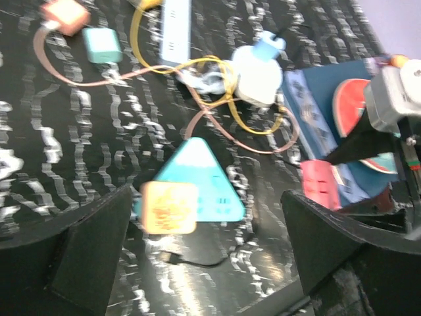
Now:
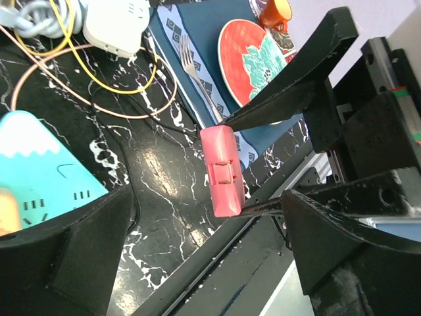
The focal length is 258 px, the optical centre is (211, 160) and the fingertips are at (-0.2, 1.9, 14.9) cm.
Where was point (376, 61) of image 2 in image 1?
out of view
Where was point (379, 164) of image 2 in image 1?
out of view
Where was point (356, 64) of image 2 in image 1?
out of view
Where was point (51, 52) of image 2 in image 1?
[214, 103]
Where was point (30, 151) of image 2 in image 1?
[199, 165]
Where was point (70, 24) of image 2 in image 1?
[232, 85]
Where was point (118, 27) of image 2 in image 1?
[261, 87]
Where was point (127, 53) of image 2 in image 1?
[265, 105]
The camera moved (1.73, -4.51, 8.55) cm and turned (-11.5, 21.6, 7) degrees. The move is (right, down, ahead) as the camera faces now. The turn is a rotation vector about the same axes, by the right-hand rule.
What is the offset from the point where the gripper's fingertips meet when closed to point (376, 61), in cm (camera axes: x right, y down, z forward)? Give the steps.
Same point in image 1: out of view, so can't triangulate
Depth by eye ≈ 13.7 cm
Right of the camera = (x − centre x) × depth ÷ focal length = (376 − 211) × 13.7 ÷ 258 = 8.8 cm
Down from the camera = (y − centre y) × depth ÷ focal length = (61 − 160) × 13.7 ÷ 258 = -5.3 cm
From the fingertips = (right, down, depth) − fingertips = (8.8, -5.3, 13.7) − (-0.2, 1.9, 14.9) = (9.0, -7.2, -1.2) cm
Between the fingers? no
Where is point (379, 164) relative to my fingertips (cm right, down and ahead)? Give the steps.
Same point in image 1: out of view, so can't triangulate
Depth by eye ≈ 14.1 cm
Right of the camera = (x − centre x) × depth ÷ focal length = (379 − 211) × 14.1 ÷ 258 = 9.2 cm
Down from the camera = (y − centre y) × depth ÷ focal length = (164 − 160) × 14.1 ÷ 258 = 0.2 cm
From the fingertips = (right, down, depth) − fingertips = (9.2, 0.2, 14.1) − (-0.2, 1.9, 14.9) = (9.4, -1.7, -0.8) cm
Between the fingers? no
